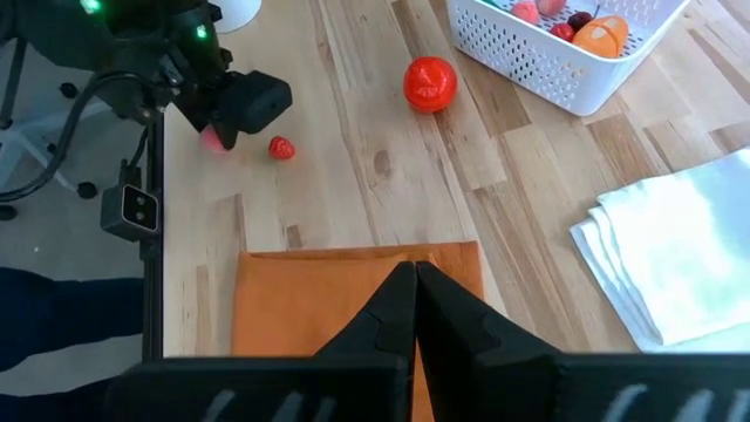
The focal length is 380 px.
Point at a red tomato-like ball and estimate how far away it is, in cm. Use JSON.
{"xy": [430, 80], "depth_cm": 37.1}
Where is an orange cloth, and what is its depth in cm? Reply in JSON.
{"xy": [302, 291], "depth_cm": 34.2}
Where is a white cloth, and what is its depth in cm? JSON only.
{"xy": [662, 240], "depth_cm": 30.2}
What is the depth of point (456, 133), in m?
0.388
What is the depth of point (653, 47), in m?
0.367
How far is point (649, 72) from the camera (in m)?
0.372
